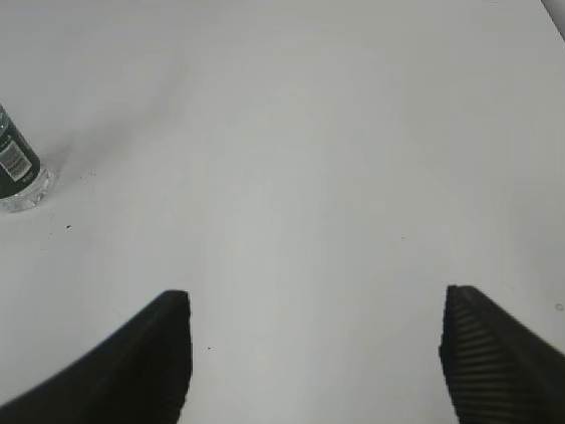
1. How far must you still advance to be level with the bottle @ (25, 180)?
31.1 centimetres.
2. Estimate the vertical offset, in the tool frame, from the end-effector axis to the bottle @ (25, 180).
Down: 7.0 centimetres.
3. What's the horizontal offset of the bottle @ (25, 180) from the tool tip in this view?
Left: 24.6 centimetres.
